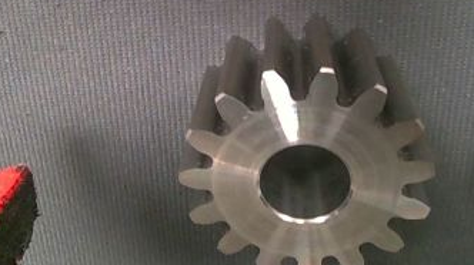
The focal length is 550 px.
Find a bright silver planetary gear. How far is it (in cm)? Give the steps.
Pixel: (266, 151)
Opposite edges: (190, 125), (433, 172)
Size in pixels = sqrt((433 - 190)^2 + (172 - 125)^2) = 248 px
Real size ≈ 3.9 cm
Distance from the camera = focal length * real size / size in pixels = 550 * 3.9 / 248 = 8.6 cm
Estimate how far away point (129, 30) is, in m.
0.108
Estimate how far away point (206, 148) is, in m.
0.087
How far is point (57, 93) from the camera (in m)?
0.115
